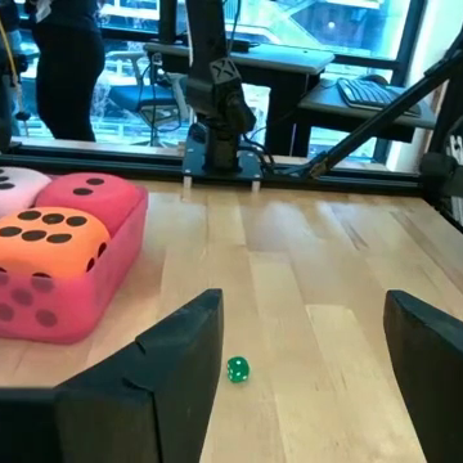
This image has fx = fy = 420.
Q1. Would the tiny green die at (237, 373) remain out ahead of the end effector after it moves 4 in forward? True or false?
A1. true

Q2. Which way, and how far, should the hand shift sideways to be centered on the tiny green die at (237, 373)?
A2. left 1.2 in

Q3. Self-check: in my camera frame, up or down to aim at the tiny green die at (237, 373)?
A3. down

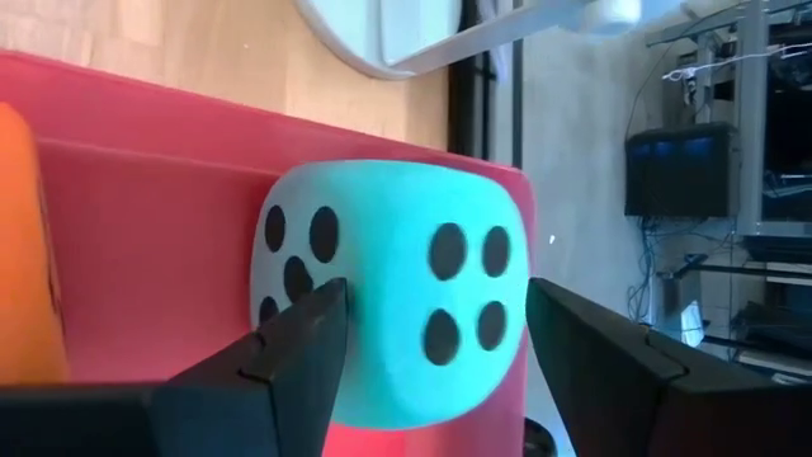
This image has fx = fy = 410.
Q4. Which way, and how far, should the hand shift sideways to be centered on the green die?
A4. left 0.4 in

